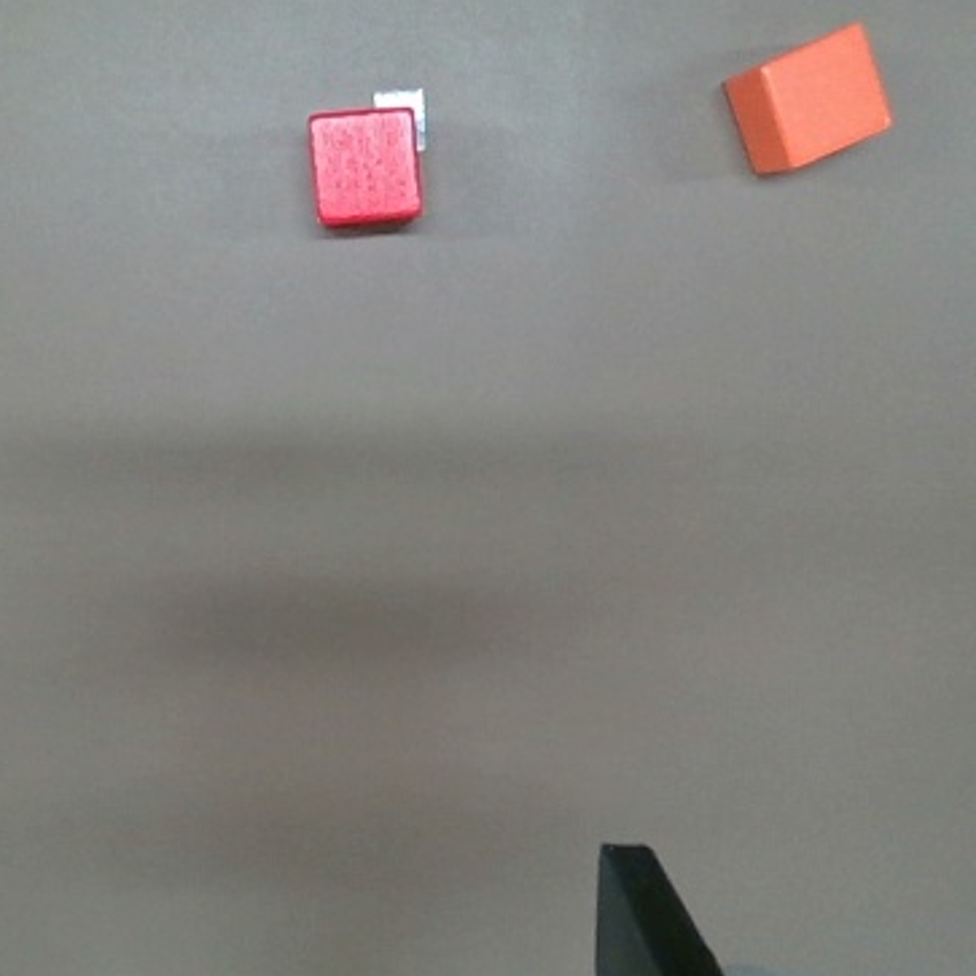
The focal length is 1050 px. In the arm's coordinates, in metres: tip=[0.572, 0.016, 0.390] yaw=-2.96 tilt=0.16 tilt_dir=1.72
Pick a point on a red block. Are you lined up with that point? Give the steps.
Red block: pixel (367, 178)
Going straight down, the gripper lands at: (344, 409)
Error right in the picture ~ 0.014 m
Error up in the picture ~ 0.116 m
Picture right, in the arm's axes = (cos(yaw), sin(yaw)) = (cos(-2.96), sin(-2.96)) = (-0.984, -0.181)
Picture up, in the arm's axes = (-sin(yaw), cos(yaw)) = (0.181, -0.984)
Move = error right * picture right + error up * picture up = 0.014 * (-0.984, -0.181) + 0.116 * (0.181, -0.984) = (0.007, -0.117) m
Target = tip + move = (0.572, 0.016) + (0.007, -0.117) = (0.579, -0.101) m
Length of the move = sqrt(0.007**2 + (-0.117)**2) = 0.117 m
Lined up (within 0.02 m)? 0.117 >= 0.02, so no
